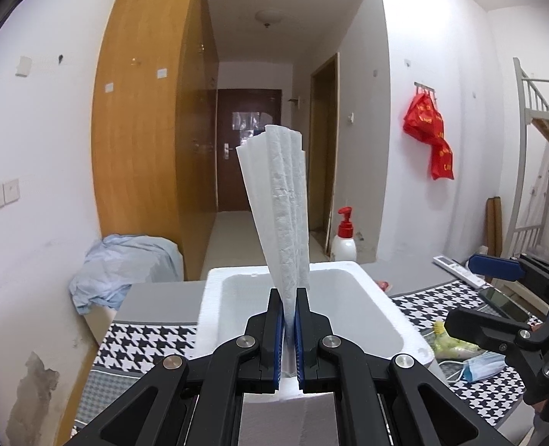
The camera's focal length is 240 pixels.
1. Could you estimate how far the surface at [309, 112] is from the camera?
2714 mm
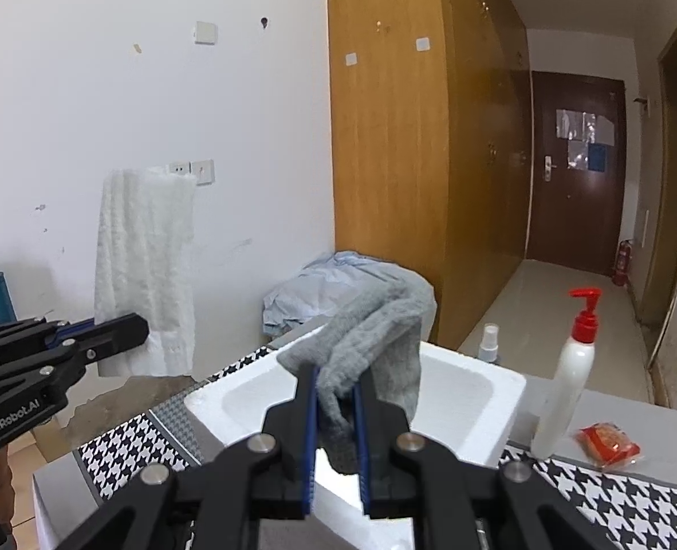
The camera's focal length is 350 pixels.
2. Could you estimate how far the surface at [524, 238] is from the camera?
3310 mm
